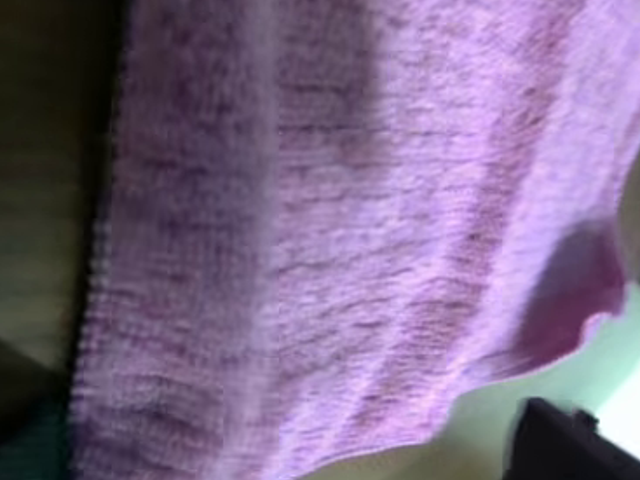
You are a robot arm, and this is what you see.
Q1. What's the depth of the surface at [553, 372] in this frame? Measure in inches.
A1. 16.3 in.

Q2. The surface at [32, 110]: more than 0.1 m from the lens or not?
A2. No.

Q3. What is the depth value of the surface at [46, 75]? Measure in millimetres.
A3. 68 mm.

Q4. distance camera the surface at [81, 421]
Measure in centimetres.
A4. 9.3 cm.

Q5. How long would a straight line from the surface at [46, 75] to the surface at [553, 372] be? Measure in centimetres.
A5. 41.4 cm.

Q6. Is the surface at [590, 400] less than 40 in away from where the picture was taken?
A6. Yes.

